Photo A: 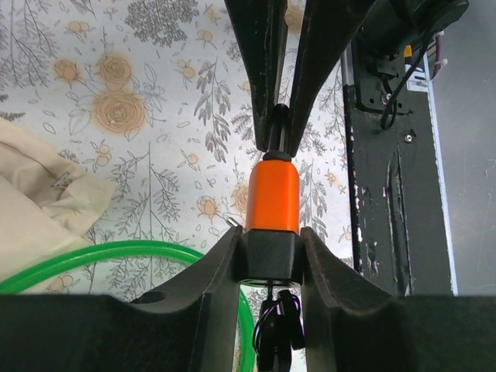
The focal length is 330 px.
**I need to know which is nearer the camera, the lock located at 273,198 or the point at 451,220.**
The lock located at 273,198

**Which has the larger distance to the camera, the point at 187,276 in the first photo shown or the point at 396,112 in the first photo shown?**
The point at 396,112 in the first photo shown

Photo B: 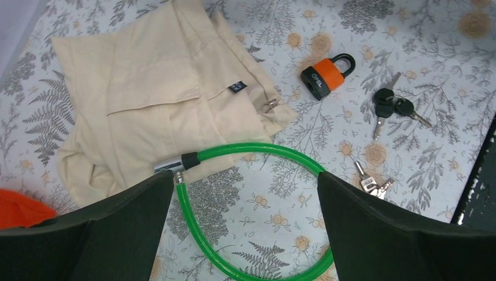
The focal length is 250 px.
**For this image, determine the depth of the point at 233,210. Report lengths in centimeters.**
Around 35.0 cm

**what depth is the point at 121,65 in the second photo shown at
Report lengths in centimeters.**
Around 33.8 cm

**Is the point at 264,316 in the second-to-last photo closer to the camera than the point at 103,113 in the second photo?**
Yep

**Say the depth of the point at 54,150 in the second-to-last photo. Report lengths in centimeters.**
Around 27.5 cm

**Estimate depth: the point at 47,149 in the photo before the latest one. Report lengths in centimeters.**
Around 27.2 cm

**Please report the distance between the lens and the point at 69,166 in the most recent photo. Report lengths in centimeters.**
Around 32.2 cm

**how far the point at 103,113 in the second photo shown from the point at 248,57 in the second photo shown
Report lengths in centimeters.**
Around 20.3 cm

